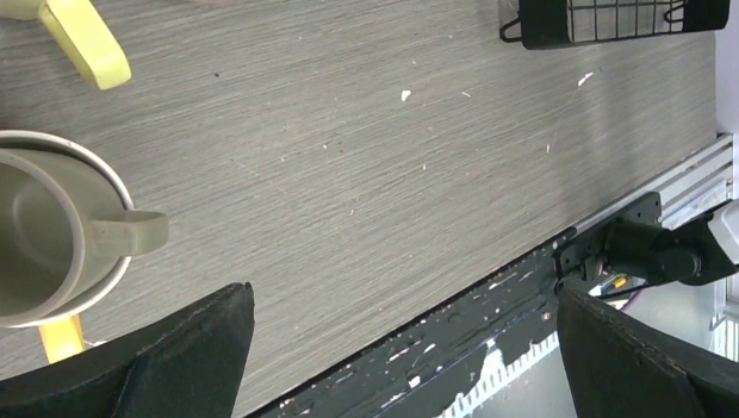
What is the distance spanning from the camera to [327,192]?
39.9cm

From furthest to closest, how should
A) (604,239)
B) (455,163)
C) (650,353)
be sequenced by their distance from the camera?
(604,239)
(455,163)
(650,353)

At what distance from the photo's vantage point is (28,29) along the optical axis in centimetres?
29.3

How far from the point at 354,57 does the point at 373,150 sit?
72mm

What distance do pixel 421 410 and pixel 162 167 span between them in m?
0.316

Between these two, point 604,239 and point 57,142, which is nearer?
point 57,142

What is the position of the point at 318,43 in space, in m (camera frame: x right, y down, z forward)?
(-0.035, -0.118, 0.378)

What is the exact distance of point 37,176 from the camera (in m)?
0.192

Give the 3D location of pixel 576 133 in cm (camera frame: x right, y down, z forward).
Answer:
(22.3, -8.1, 54.1)

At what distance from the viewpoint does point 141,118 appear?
32.7 cm

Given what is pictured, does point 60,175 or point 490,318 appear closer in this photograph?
point 60,175

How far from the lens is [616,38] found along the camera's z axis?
50.0 cm

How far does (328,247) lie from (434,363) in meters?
0.169

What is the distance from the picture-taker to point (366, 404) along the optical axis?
1.469 feet

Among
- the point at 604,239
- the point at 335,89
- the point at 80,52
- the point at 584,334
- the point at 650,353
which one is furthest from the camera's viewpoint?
the point at 604,239

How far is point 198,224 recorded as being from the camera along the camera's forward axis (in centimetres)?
35.4

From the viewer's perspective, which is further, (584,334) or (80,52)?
(80,52)

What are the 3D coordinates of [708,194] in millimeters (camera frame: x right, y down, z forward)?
(497, -21, 713)

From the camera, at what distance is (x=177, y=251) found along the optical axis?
34.9 cm

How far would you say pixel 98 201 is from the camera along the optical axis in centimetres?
21.6

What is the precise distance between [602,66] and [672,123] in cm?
17.1

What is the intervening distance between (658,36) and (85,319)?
64.4cm

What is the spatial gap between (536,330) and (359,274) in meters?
0.241
